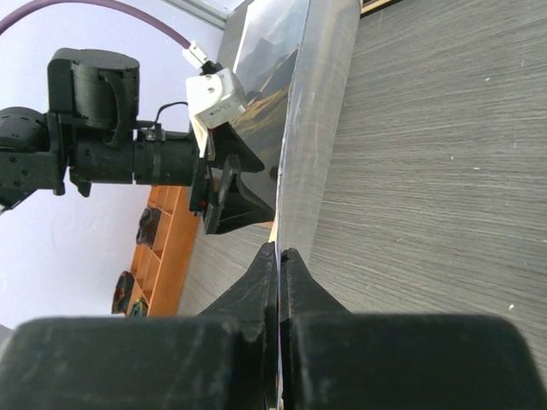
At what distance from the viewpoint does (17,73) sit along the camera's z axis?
0.740 meters

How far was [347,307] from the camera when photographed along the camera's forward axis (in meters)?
0.312

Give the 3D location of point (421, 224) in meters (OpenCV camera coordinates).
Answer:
(0.110, 0.014, 0.268)

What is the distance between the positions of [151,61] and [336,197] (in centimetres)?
67.1

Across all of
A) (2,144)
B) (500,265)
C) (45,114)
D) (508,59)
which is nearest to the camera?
(500,265)

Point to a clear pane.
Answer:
(314,128)

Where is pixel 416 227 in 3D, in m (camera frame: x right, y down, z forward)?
(0.107, 0.017, 0.271)

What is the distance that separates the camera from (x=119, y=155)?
351 millimetres

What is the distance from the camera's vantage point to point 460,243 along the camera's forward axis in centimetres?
23.8

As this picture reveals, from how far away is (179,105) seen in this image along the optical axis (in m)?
0.880

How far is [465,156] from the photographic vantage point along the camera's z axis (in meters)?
0.249

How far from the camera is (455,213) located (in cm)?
24.6

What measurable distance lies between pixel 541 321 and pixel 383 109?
0.211 m

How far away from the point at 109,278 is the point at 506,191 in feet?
2.809

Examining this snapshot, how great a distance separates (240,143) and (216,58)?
1.581 ft

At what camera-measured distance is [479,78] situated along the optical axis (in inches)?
9.99

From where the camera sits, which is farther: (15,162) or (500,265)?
(15,162)

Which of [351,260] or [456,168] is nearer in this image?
[456,168]
